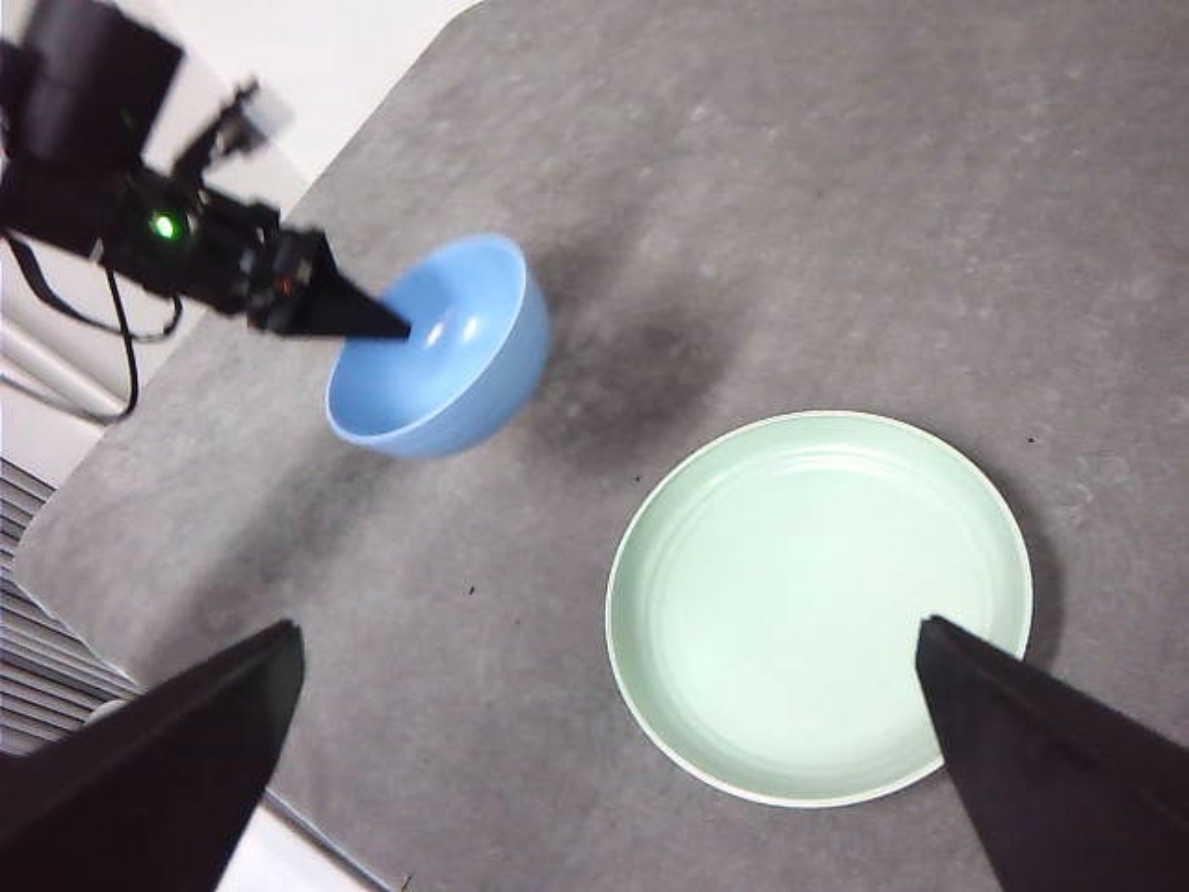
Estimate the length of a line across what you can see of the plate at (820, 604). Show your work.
Real size ≈ 19.6 cm
Edges: (687, 772), (937, 439)
Apparent size = √((937 − 687)² + (772 − 439)²) = 416 px
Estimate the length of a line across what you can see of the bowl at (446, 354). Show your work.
Real size ≈ 12.9 cm
Edges: (375, 451), (524, 256)
Apparent size = √((524 − 375)² + (451 − 256)²) = 245 px
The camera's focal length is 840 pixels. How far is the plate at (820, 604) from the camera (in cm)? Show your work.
Distance from the camera = focal length × real size ÷ apparent size = 840 × 19.6 ÷ 416 = 39.6 cm
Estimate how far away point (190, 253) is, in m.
0.401
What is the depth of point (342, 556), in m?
0.562
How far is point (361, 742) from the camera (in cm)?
47.5
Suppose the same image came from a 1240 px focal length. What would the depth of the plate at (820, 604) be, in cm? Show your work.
Distance from the camera = focal length × real size ÷ apparent size = 1240 × 19.6 ÷ 416 = 58.4 cm
